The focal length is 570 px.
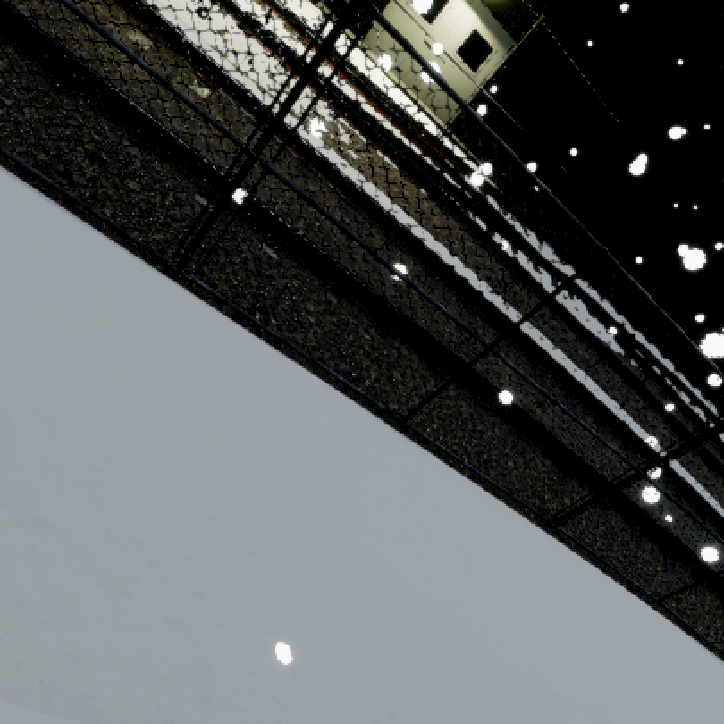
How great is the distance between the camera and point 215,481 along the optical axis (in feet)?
10.5

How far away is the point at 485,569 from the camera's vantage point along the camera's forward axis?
172 inches

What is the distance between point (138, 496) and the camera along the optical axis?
284 cm

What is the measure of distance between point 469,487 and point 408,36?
1367 cm

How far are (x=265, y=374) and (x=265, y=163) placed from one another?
4.54ft

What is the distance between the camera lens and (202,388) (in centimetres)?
364

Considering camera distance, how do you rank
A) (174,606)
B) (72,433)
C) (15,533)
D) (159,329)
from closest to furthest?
(15,533) → (174,606) → (72,433) → (159,329)

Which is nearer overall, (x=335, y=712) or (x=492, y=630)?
(x=335, y=712)

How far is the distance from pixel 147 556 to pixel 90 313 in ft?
5.02

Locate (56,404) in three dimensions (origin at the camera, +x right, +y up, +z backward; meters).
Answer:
(-1.51, -0.23, -2.89)

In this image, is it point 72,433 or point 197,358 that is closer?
point 72,433

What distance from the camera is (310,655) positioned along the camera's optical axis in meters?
2.90

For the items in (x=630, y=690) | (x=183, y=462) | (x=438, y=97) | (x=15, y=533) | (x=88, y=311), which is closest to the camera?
(x=15, y=533)

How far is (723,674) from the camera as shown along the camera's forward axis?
608cm

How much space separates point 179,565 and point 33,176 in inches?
107

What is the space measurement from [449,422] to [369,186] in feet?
14.9

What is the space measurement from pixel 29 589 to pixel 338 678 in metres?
1.59

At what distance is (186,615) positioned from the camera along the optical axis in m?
2.65

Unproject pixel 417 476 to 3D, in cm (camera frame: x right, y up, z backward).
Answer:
(46, -96, -460)

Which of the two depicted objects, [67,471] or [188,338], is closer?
[67,471]

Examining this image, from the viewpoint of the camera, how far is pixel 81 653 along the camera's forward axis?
2.34m

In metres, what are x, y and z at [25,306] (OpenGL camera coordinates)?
(-1.79, 0.27, -3.19)

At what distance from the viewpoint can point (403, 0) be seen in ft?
48.6
